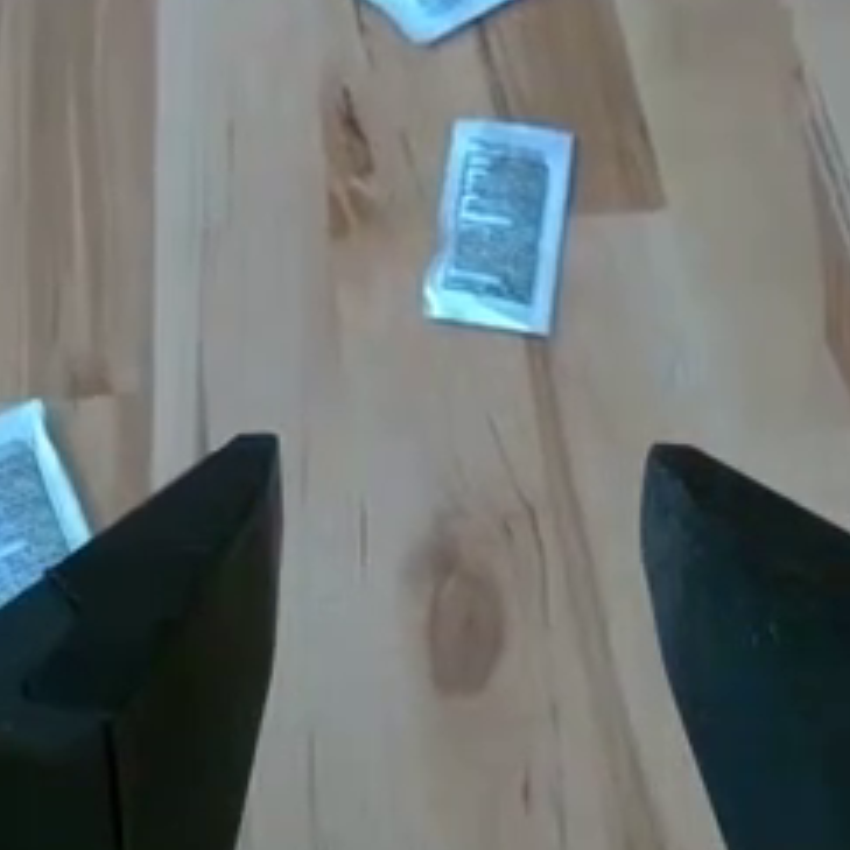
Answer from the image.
1. So how far away from us is the packet at (494, 274) in this picture?
Options: 281 millimetres | 157 millimetres
281 millimetres
2. How wide should I open the fingers to get around the packet at (494, 274)?
Options: 18 millimetres | 31 millimetres | 97 millimetres | 55 millimetres
31 millimetres
